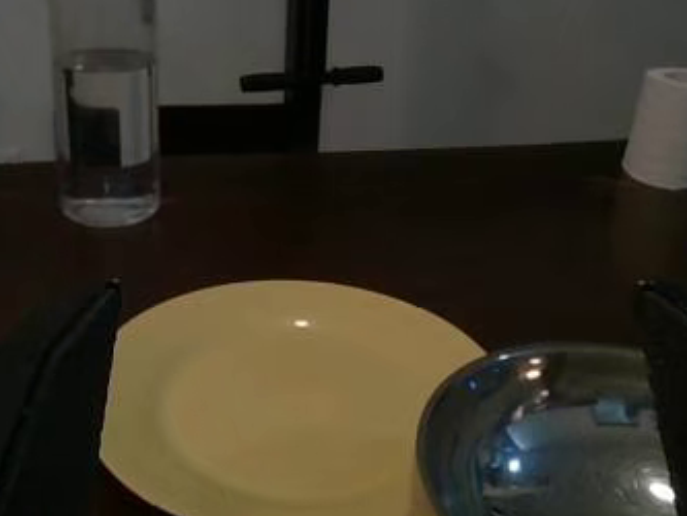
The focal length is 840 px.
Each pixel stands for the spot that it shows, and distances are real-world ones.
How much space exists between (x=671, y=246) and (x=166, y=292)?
368 millimetres

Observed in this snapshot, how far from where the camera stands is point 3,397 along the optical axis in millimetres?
77

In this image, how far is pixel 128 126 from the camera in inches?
22.08

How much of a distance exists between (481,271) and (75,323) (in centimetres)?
49.6

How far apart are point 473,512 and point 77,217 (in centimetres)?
39.0

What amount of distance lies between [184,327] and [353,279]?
12.9 cm

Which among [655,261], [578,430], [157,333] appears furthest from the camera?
[655,261]

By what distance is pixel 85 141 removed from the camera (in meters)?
0.558

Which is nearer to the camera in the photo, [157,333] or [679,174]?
[157,333]

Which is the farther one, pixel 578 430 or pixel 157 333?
pixel 157 333

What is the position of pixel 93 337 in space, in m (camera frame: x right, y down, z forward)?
(-0.028, 0.009, 0.095)

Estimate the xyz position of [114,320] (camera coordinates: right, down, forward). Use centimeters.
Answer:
(-2.8, 0.8, 10.3)

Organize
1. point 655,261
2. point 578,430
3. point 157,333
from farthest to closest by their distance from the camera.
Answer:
point 655,261 > point 157,333 > point 578,430

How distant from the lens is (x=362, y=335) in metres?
0.471

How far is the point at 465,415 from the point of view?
32.6 centimetres

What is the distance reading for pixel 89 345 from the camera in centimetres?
9.4

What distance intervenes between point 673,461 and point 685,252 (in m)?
0.556

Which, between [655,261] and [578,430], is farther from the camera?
[655,261]

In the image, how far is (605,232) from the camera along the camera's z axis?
2.114 ft

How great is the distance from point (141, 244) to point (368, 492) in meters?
0.274

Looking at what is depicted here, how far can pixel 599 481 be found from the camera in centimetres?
32.7

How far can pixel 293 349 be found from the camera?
462 millimetres

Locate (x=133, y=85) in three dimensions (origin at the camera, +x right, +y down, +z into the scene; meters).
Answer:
(-0.141, -0.117, 0.549)
